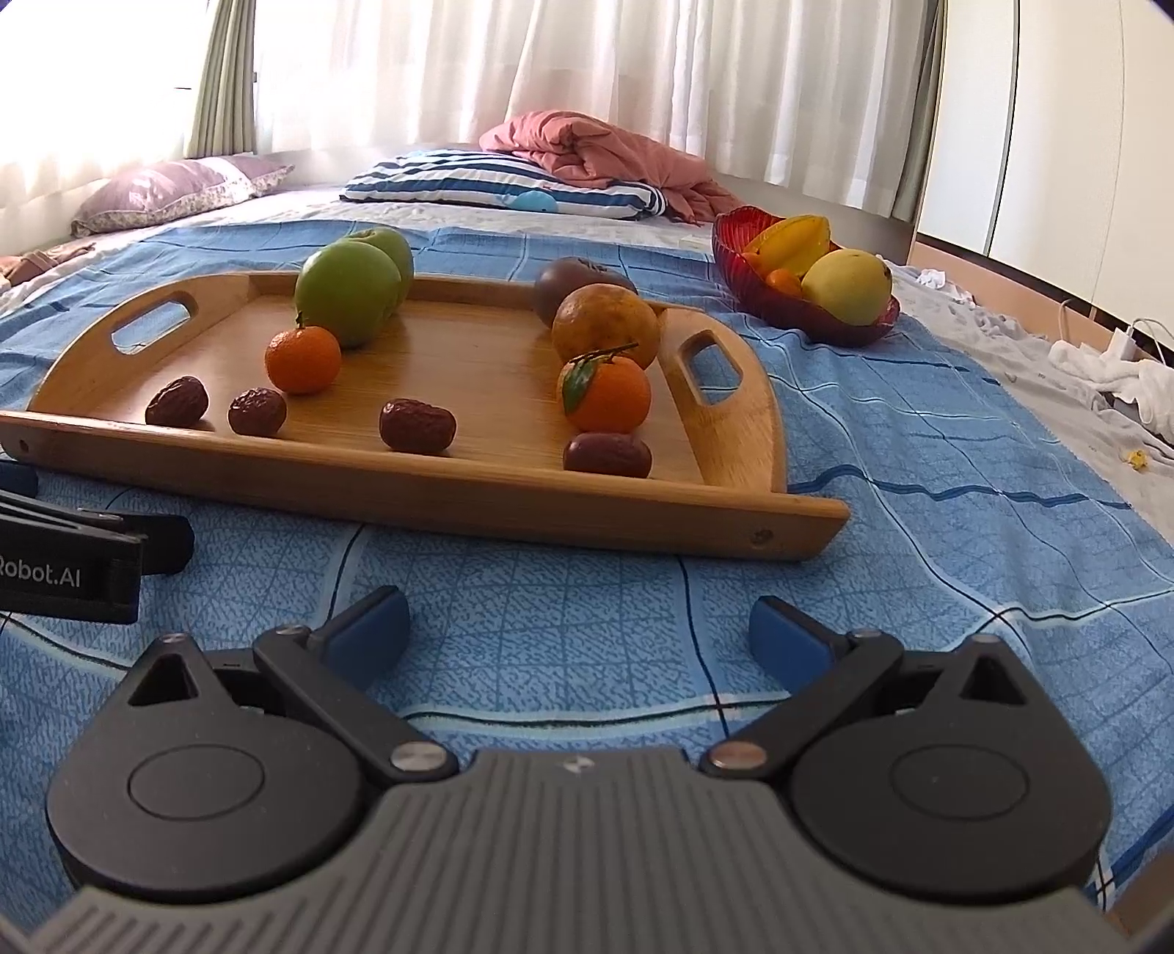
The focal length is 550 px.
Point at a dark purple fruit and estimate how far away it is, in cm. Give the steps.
Position in the image: (560, 276)
Edges: (532, 300), (611, 270)
Span in the image = √((611 − 532)² + (300 − 270)²) = 85 px
Physical span ≈ 5.2 cm
Distance = focal length × physical span ÷ span in the image = 550 × 5.2 ÷ 85 = 33.6 cm
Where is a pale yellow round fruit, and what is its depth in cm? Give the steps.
Position in the image: (596, 316)
Edges: (554, 320), (658, 329)
Span in the image = √((658 − 554)² + (329 − 320)²) = 104 px
Physical span ≈ 5.1 cm
Distance = focal length × physical span ÷ span in the image = 550 × 5.1 ÷ 104 = 27.0 cm
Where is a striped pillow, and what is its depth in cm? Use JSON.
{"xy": [462, 177], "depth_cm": 103.6}
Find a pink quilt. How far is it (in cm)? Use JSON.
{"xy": [585, 150], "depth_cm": 102.7}
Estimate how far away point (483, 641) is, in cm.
13.9
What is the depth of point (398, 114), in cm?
138.9
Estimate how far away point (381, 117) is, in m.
1.390
